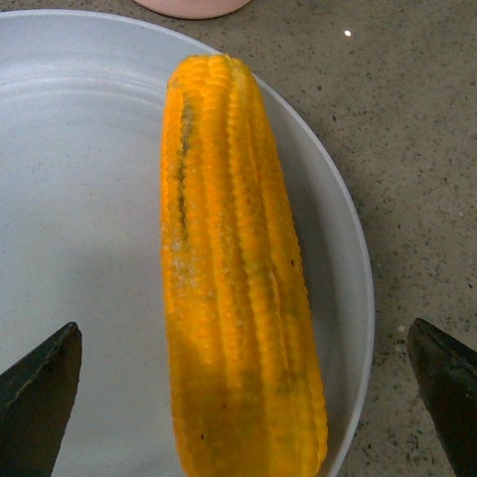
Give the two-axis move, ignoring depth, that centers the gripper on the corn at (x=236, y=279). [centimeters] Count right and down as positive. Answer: +0.0, -0.1
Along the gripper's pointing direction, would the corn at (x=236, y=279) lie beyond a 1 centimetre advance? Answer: Yes.
